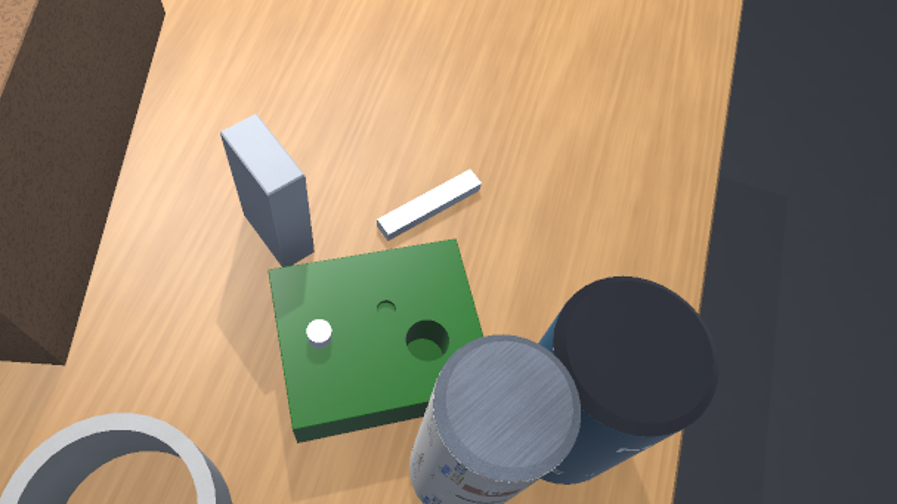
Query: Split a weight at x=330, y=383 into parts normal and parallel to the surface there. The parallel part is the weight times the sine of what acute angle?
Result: 0°
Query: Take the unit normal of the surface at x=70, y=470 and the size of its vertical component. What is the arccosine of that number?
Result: 90°
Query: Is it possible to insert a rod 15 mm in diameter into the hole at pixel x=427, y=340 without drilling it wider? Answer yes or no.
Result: yes
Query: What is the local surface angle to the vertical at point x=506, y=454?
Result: 90°
